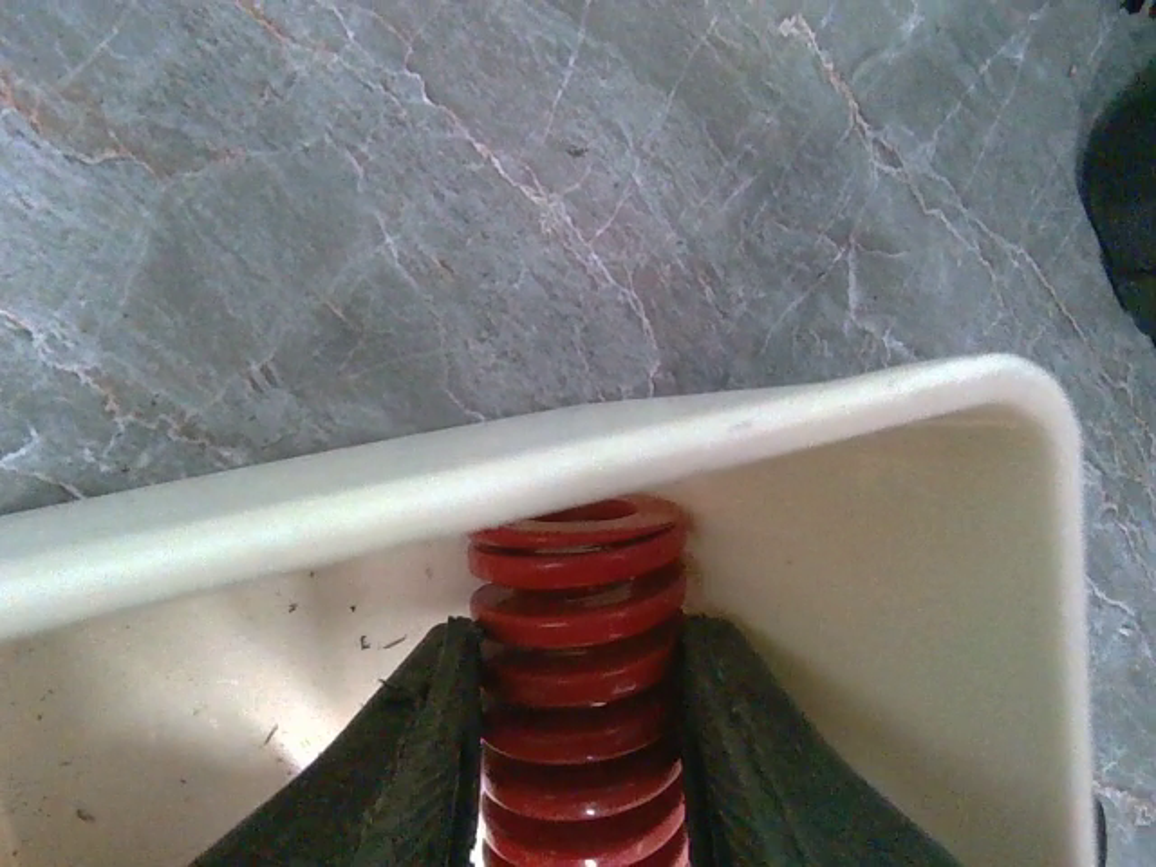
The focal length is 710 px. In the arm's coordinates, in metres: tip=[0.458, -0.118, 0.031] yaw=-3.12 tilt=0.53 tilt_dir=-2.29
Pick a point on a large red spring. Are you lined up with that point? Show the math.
Large red spring: at (580, 604)
Where the gripper would land: (594, 688)
Error right in the image ≈ -0.005 m
Error up in the image ≈ 0.014 m
Image right, in the arm's axes = (cos(yaw), sin(yaw)) = (cos(-3.12), sin(-3.12)) = (-1.000, -0.022)
Image up, in the arm's axes = (-sin(yaw), cos(yaw)) = (0.022, -1.000)
Move = error right × image right + error up × image up = -0.005 × (-1.000, -0.022) + 0.014 × (0.022, -1.000) = (0.005, -0.014) m
Goal = tip + move = (0.458, -0.118) + (0.005, -0.014) = (0.463, -0.132) m
Length of the move = √(0.005² + (-0.014)²) = 0.015 m
Lined up (within 0.02 m)? 0.015 < 0.02, so yes
